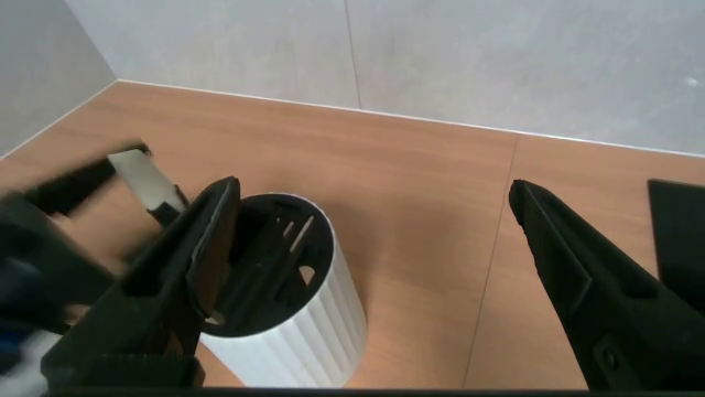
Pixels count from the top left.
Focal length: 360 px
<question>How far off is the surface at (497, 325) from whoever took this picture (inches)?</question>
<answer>Its depth is about 17.5 in.</answer>
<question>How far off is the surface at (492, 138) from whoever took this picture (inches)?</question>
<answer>Its depth is about 24.9 in.</answer>
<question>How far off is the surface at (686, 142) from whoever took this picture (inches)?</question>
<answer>Its depth is about 20.4 in.</answer>
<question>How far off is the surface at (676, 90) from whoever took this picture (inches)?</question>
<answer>Its depth is about 18.6 in.</answer>
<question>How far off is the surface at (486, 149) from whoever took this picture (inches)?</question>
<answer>Its depth is about 24.8 in.</answer>
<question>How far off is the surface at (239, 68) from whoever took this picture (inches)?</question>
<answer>Its depth is about 30.8 in.</answer>
